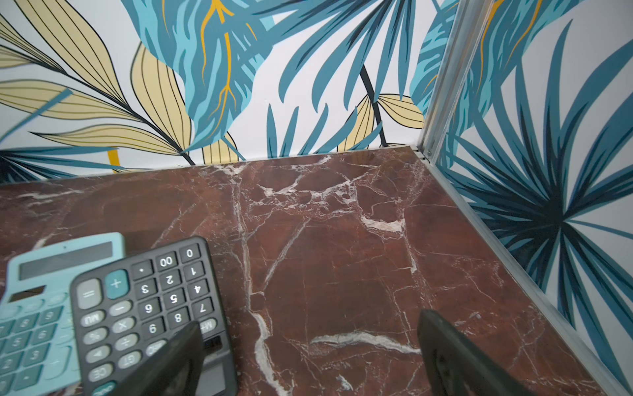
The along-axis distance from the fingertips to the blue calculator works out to 0.073 m.
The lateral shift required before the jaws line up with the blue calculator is 0.263 m left.
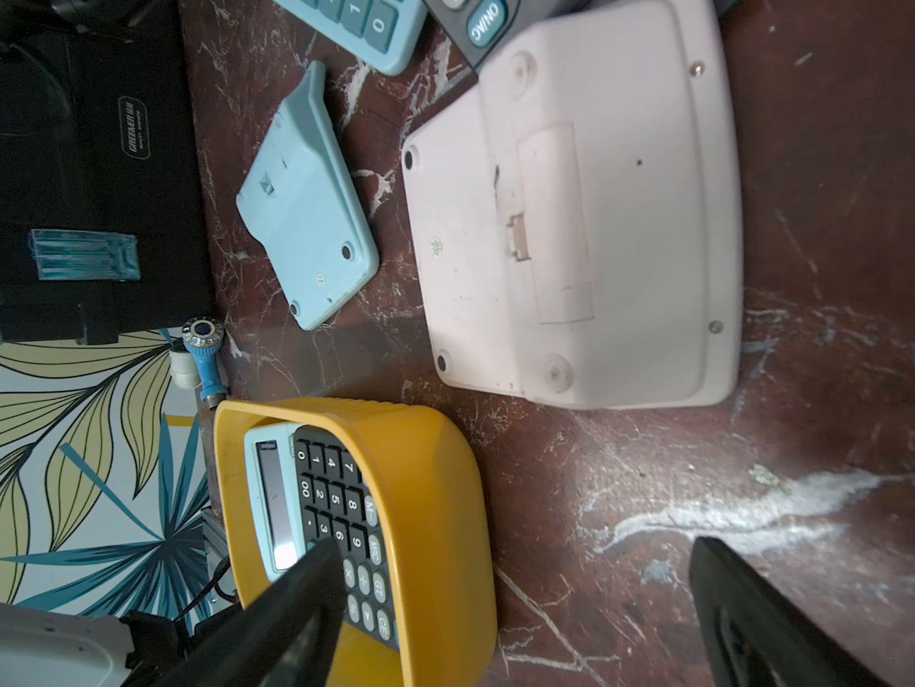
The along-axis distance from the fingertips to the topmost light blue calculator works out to 0.180 m.
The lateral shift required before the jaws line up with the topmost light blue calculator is 0.075 m left.
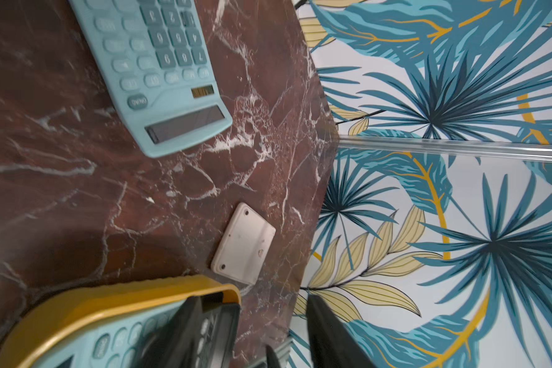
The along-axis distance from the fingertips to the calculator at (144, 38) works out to 0.171 m.
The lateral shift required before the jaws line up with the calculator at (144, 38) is 0.101 m left.
